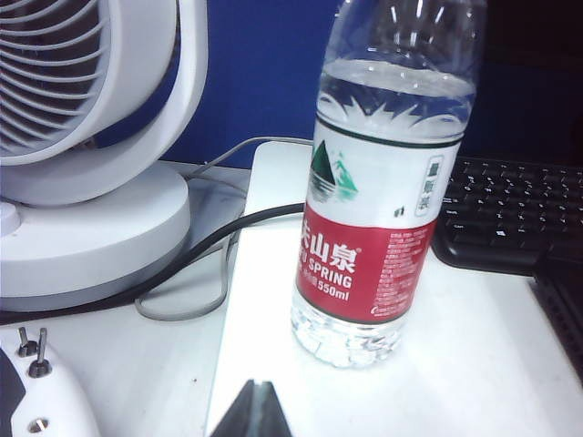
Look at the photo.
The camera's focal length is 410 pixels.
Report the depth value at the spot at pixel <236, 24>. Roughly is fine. 0.42 m
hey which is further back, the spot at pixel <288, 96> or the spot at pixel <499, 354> the spot at pixel <288, 96>
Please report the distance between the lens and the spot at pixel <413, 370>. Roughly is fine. 0.20 m
